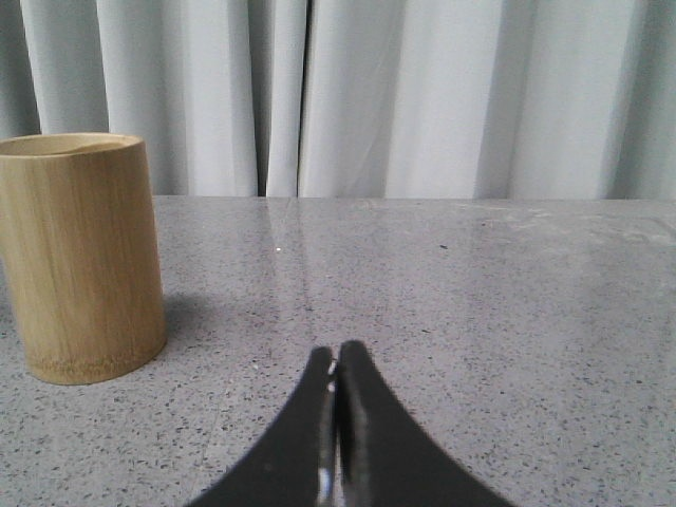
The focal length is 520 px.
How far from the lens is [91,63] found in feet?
2.205

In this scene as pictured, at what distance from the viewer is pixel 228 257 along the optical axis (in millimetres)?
479

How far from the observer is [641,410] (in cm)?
27.5

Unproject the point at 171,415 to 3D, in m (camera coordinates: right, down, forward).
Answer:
(-0.083, 0.089, 0.266)

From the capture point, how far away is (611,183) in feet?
2.283

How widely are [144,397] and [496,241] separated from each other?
37.3cm

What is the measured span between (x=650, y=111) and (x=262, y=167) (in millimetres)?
510

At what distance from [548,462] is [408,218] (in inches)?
15.20

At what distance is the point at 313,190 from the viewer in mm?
685

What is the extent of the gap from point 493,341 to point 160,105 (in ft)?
1.742

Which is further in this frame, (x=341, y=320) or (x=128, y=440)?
(x=341, y=320)

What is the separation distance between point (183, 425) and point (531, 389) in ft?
0.616

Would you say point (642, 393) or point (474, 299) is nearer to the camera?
point (642, 393)

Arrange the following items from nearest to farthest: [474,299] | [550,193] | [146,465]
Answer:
1. [146,465]
2. [474,299]
3. [550,193]

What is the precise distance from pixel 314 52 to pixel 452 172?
23.4 cm

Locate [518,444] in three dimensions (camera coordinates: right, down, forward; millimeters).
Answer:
(87, 97, 250)

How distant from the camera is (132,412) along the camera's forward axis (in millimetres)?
268

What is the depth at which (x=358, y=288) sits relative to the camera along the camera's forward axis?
416 millimetres

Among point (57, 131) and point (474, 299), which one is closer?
point (474, 299)

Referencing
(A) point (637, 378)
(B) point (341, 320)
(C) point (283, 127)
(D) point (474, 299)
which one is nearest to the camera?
(A) point (637, 378)

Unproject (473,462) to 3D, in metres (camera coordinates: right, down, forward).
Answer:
(0.063, 0.101, 0.239)

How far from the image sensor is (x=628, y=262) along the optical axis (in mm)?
477

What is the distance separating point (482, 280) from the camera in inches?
17.09
